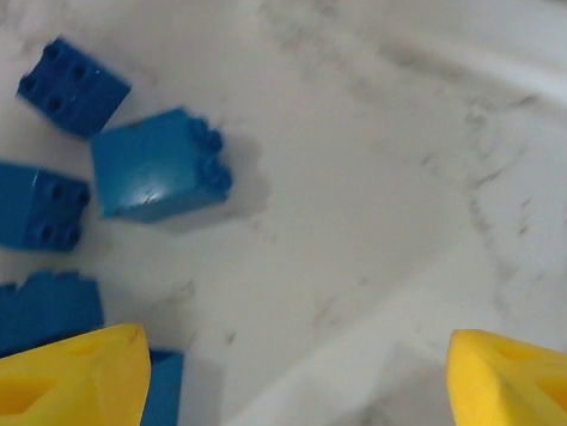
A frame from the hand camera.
Operator: If only the right half of the picture were blacked out, would the blue brick at (20, 207) be mostly blacked out too?
Robot: no
Operator: Suppose the gripper picks items starting from the bottom of the frame and working up. Which of the blue lego at (71, 87) or the blue brick at (20, 207) does it pick second?
Robot: the blue lego
Operator: In normalised coordinates running from -1 at the right edge to +1 at the left edge, is the blue brick at (20, 207)'s horizontal coordinate positive or negative?
Robot: positive
